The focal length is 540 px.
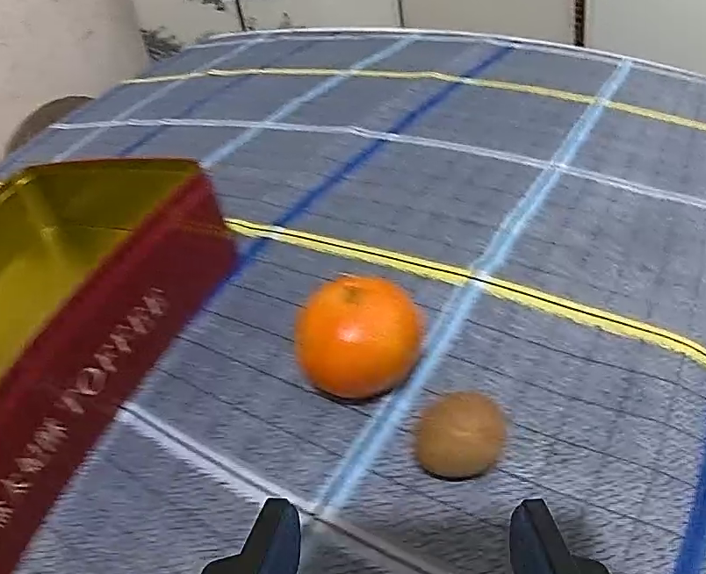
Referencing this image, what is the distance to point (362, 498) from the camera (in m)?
0.15

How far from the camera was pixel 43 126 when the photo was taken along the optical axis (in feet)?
4.67

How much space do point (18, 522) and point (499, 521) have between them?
0.523 feet

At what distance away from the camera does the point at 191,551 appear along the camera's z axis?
0.14 m

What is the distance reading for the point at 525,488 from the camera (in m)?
0.14

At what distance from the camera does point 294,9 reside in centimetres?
122.3

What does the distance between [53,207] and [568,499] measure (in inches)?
12.92

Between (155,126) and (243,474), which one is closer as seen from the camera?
(243,474)

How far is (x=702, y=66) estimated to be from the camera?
2.000 feet

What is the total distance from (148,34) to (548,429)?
1843 millimetres

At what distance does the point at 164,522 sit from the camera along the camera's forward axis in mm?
152

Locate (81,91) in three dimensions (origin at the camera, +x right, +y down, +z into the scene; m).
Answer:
(-0.897, -0.673, 1.547)

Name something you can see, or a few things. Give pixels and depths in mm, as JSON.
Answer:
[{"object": "loose tangerine", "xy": [359, 335], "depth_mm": 160}, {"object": "small brown fruit", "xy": [460, 434], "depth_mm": 136}]

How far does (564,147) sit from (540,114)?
4.8cm

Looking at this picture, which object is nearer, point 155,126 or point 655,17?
point 155,126

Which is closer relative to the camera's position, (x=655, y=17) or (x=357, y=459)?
(x=357, y=459)

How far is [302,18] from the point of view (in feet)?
4.04

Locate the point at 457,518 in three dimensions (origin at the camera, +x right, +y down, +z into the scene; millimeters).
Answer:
(29, 64, 137)
